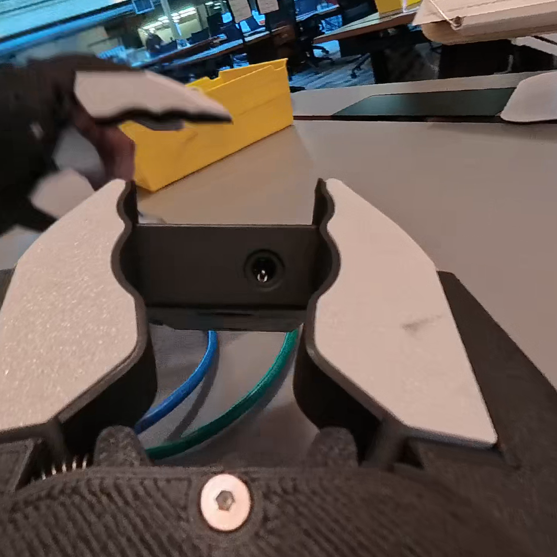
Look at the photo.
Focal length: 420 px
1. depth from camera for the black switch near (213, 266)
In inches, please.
Measured from the camera, the black switch near (213, 266) is 4.5 inches away.
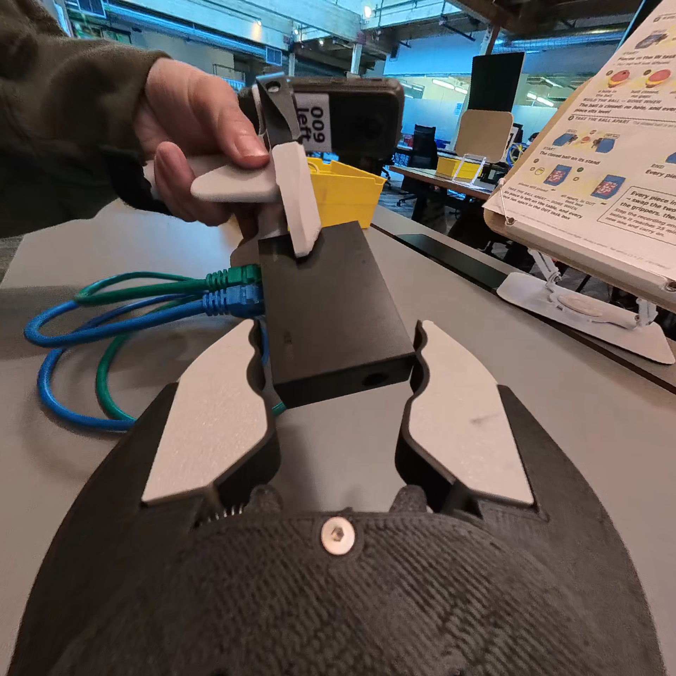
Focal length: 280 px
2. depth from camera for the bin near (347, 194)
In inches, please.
Measured from the camera, the bin near (347, 194) is 21.7 inches away.
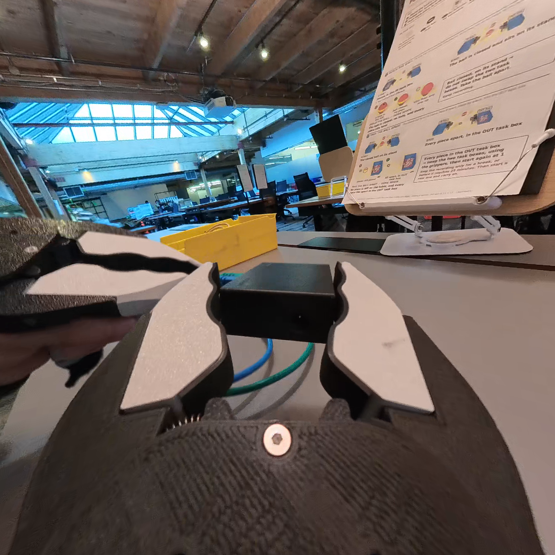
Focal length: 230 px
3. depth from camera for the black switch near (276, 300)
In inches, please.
Measured from the camera, the black switch near (276, 300) is 4.1 inches away.
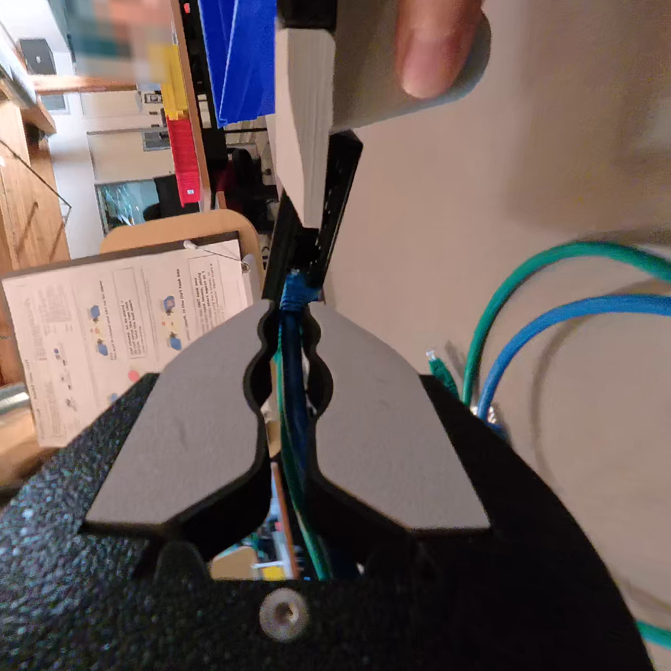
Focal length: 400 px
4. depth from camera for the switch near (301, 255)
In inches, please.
Measured from the camera, the switch near (301, 255) is 6.0 inches away.
